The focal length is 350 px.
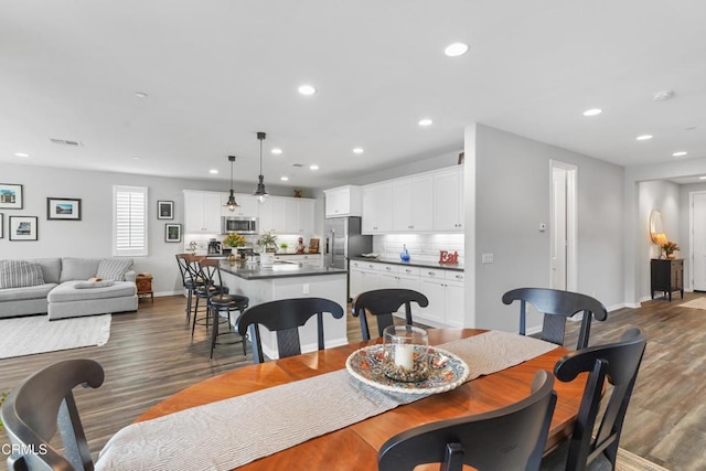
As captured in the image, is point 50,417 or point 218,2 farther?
point 218,2

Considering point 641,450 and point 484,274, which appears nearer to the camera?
point 641,450

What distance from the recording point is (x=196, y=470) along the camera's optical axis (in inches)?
34.5

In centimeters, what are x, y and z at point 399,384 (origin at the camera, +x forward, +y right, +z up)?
(131, 17, -55)

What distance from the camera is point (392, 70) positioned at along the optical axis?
2.76 meters

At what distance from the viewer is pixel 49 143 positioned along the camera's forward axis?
4.98 metres

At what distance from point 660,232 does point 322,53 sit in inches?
338

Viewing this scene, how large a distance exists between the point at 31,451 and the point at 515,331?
4.70m

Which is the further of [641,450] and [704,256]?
[704,256]

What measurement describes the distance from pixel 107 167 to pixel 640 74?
26.0 feet

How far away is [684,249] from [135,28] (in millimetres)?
11347

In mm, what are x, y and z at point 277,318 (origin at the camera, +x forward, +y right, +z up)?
(1834, -395, -433)

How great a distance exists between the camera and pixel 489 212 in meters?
4.14

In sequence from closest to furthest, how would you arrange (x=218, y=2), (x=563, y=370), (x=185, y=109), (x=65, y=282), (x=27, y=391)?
(x=27, y=391) < (x=563, y=370) < (x=218, y=2) < (x=185, y=109) < (x=65, y=282)

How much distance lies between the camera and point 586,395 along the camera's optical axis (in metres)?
1.12

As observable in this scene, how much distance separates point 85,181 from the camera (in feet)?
23.1

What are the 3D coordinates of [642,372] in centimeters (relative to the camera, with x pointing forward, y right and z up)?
(352, 291, -137)

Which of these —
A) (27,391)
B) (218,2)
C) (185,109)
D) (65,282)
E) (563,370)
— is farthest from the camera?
(65,282)

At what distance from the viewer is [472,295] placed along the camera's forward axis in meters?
4.01

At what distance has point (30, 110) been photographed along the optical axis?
3.65 metres

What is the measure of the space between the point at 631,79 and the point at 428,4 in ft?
6.83

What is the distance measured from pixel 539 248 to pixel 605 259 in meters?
2.28

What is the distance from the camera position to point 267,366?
1551mm
